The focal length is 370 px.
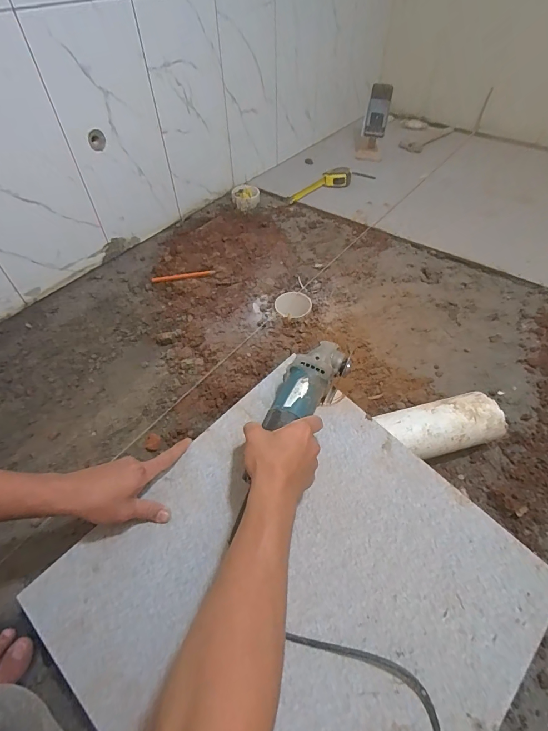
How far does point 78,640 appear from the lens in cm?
44.7

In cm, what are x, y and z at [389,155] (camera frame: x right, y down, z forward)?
(46.6, -84.6, 147.8)

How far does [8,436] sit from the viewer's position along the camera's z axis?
2.349 feet

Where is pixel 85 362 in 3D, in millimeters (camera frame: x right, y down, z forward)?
(-409, -7, 827)

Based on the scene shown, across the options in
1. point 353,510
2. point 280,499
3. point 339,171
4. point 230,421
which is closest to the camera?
point 280,499

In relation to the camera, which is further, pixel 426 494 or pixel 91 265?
pixel 91 265

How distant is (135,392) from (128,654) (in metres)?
0.443

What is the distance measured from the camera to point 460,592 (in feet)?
1.548

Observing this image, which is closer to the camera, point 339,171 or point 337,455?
point 337,455

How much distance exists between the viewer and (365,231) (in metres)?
1.119

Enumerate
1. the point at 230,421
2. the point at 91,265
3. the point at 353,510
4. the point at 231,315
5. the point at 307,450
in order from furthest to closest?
1. the point at 91,265
2. the point at 231,315
3. the point at 230,421
4. the point at 353,510
5. the point at 307,450

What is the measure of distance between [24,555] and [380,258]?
1015 millimetres

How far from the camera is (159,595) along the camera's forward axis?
0.471 metres

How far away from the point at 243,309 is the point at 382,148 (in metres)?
1.100

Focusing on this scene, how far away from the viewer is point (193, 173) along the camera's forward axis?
113.7cm

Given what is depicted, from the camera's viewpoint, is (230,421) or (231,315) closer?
(230,421)

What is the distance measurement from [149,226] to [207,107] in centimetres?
36.4

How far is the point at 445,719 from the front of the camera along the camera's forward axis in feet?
1.355

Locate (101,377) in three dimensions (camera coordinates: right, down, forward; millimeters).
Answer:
(-362, 26, 802)

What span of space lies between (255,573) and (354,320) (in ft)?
2.196

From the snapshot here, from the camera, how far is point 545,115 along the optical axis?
4.906 ft

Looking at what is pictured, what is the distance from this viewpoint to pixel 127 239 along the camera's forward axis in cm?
105.8

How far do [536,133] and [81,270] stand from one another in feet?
6.075
